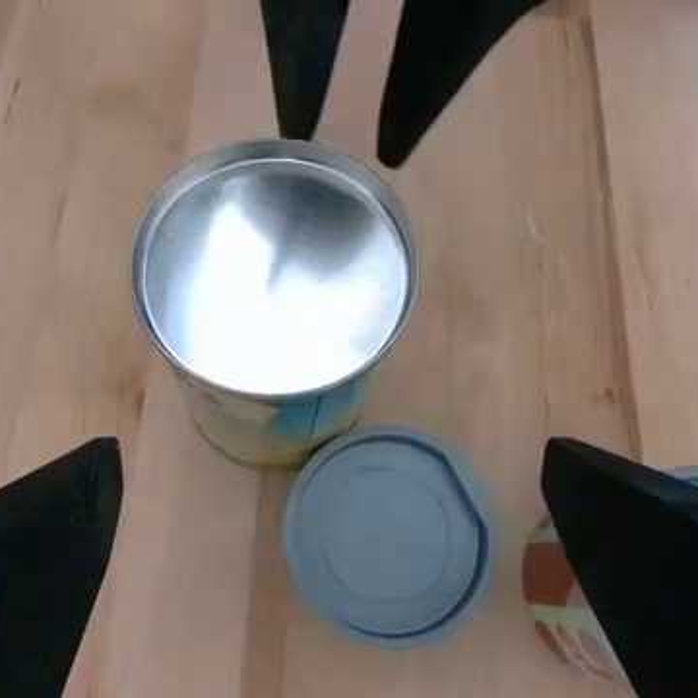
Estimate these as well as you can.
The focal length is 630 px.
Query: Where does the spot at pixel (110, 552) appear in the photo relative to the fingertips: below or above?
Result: Below.
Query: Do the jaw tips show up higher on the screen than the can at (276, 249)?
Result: No.
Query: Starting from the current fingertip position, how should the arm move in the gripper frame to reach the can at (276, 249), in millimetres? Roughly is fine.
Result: Left: 12 mm; up: 27 mm; forward: 52 mm.
